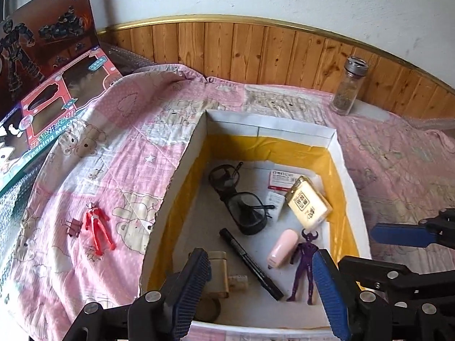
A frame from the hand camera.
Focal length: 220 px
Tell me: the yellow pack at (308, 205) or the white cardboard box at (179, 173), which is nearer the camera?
the white cardboard box

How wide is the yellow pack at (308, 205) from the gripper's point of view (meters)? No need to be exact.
0.08 m

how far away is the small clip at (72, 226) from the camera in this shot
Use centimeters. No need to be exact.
29 cm

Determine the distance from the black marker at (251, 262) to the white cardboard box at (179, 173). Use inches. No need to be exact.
6 in

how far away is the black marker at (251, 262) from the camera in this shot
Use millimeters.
309 mm

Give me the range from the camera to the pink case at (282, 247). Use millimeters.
302 mm

